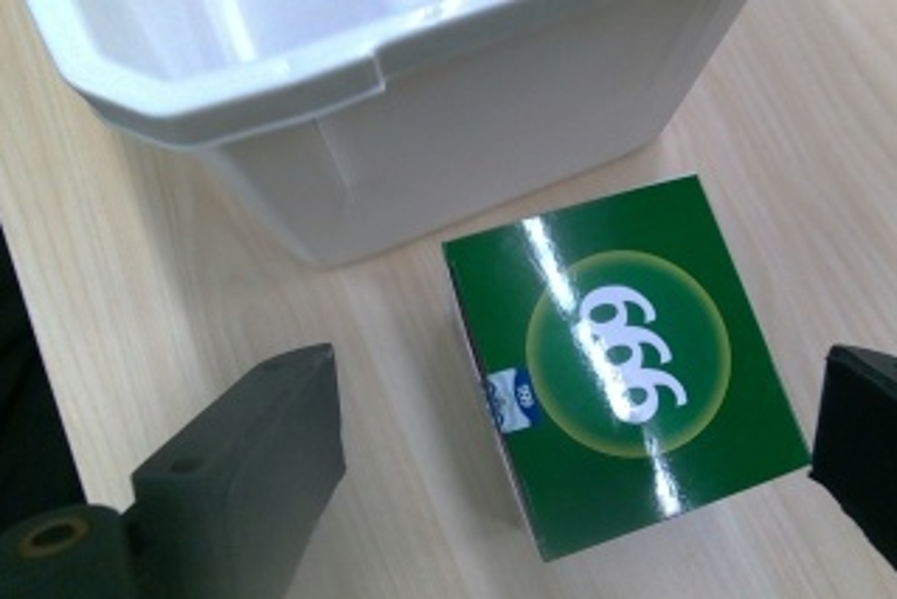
Query: 0.03 m wide hole, the green box pass or not
Answer yes or no.
Result: no
